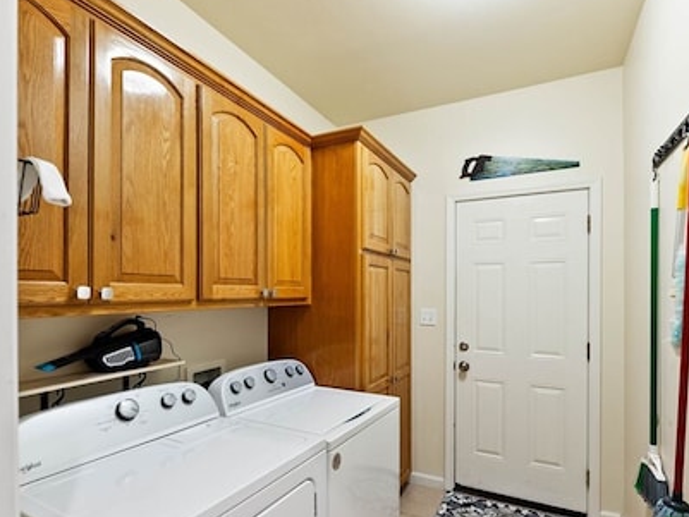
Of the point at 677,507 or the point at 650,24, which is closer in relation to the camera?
the point at 677,507

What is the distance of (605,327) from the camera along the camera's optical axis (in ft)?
7.85

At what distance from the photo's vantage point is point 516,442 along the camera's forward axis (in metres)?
2.57

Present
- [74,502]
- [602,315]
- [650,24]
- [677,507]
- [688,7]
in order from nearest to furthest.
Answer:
[74,502]
[677,507]
[688,7]
[650,24]
[602,315]

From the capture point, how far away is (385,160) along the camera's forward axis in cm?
255

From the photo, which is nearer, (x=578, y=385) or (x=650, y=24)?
(x=650, y=24)

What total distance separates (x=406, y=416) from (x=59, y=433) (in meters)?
2.13

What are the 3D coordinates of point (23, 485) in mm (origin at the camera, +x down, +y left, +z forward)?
(588, 827, 1016)

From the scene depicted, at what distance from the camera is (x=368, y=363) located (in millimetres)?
2210

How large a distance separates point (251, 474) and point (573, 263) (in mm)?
2254

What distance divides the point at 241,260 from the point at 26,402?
34.9 inches

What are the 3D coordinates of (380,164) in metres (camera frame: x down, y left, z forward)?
(-0.55, -0.22, 2.48)

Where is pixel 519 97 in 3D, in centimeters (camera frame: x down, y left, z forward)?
(-103, -114, 272)

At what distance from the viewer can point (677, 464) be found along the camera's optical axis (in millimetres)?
1234

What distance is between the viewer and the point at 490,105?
9.19 ft

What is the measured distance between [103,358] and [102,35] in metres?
1.04

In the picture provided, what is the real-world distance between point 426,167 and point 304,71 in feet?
3.44

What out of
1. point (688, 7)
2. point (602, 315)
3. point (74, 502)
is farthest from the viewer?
point (602, 315)

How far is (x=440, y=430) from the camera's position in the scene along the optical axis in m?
2.78

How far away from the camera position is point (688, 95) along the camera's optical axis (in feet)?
4.56

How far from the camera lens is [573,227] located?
2.52 m

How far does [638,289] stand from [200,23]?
2509 mm

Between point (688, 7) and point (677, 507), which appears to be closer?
point (677, 507)
